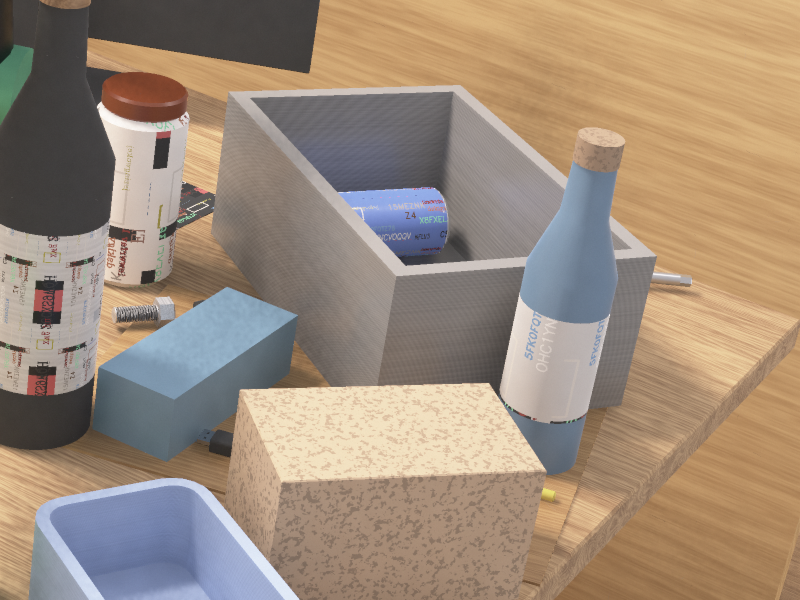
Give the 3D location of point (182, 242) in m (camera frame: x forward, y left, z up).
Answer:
(1.518, 0.169, 0.045)

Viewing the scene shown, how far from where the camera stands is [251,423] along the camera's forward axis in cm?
112.6

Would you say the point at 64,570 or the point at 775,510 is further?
the point at 775,510

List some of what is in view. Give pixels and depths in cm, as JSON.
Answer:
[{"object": "jar", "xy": [144, 174], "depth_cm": 139.1}, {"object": "plug", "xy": [217, 441], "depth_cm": 125.0}]

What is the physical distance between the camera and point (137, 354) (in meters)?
1.258

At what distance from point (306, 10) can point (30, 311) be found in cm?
55.7

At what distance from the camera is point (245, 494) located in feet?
3.741

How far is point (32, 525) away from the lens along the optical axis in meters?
1.158

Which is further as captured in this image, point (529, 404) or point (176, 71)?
point (176, 71)

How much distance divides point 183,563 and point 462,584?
6.43 inches

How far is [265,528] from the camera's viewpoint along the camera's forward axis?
110.1 centimetres

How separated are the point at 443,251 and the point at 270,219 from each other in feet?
0.625

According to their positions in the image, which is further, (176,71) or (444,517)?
(176,71)

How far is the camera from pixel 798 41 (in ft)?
5.485

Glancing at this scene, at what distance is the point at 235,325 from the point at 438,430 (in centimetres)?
22.4

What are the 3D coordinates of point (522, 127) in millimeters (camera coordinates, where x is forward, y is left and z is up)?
(1835, -115, 162)

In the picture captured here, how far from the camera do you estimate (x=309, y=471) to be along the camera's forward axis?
1.082 meters

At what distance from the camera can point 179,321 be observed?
1.305 meters
